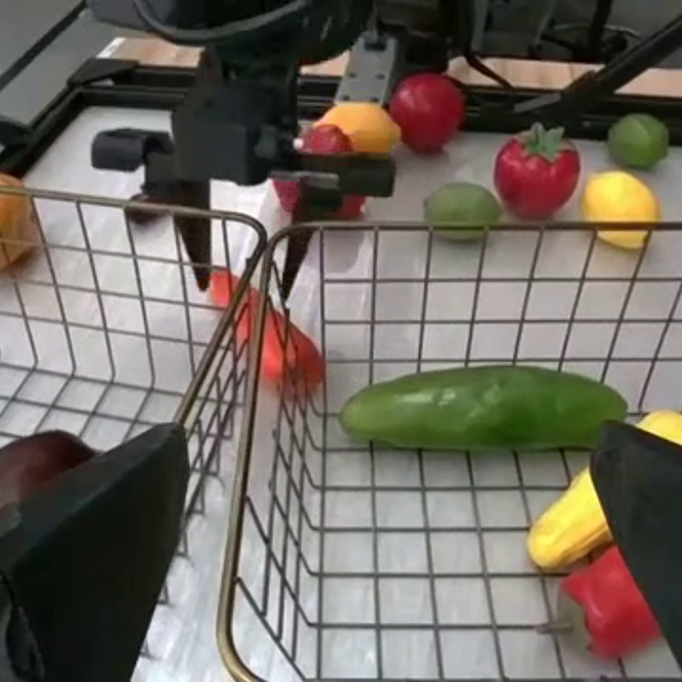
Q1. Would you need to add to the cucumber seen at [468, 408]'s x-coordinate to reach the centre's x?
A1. no

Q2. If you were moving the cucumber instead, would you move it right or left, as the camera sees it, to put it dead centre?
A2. left

